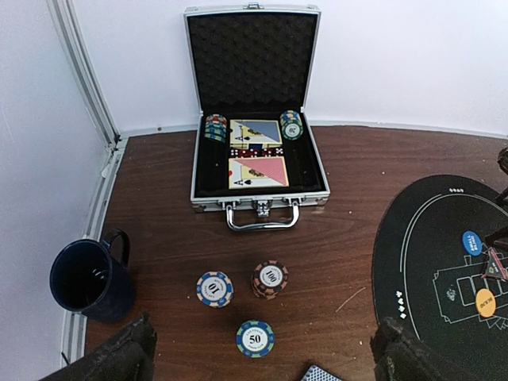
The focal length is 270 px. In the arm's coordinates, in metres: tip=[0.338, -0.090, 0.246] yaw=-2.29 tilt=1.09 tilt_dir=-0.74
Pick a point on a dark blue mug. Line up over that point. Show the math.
Dark blue mug: at (90, 283)
Where the gripper would land: (255, 363)
Gap right in the image ≈ -0.231 m
Gap up in the image ≈ 0.079 m
Image right, in the arm's axes = (cos(yaw), sin(yaw)) = (cos(-2.29), sin(-2.29)) = (-0.659, -0.752)
Image up, in the arm's axes = (-sin(yaw), cos(yaw)) = (0.752, -0.659)
Move = gap right · image right + gap up · image up = -0.231 · (-0.659, -0.752) + 0.079 · (0.752, -0.659) = (0.212, 0.122) m
New position = tip + move = (0.338, -0.090) + (0.212, 0.122) = (0.550, 0.032) m
Distance to move = √(0.212² + 0.122²) = 0.245 m
Lined up before the move (within 0.02 m)? 0.245 ≥ 0.02, so no
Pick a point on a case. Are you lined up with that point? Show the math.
Case: at (251, 51)
Where the gripper would land: (255, 363)
Gap right in the image ≈ -0.019 m
Gap up in the image ≈ 0.412 m
Image right, in the arm's axes = (cos(yaw), sin(yaw)) = (cos(-2.29), sin(-2.29)) = (-0.659, -0.752)
Image up, in the arm's axes = (-sin(yaw), cos(yaw)) = (0.752, -0.659)
Move = gap right · image right + gap up · image up = -0.019 · (-0.659, -0.752) + 0.412 · (0.752, -0.659) = (0.322, -0.257) m
New position = tip + move = (0.338, -0.090) + (0.322, -0.257) = (0.660, -0.347) m
Distance to move = √(0.322² + (-0.257)²) = 0.412 m
Lined up (within 0.02 m)? 0.412 ≥ 0.02, so no
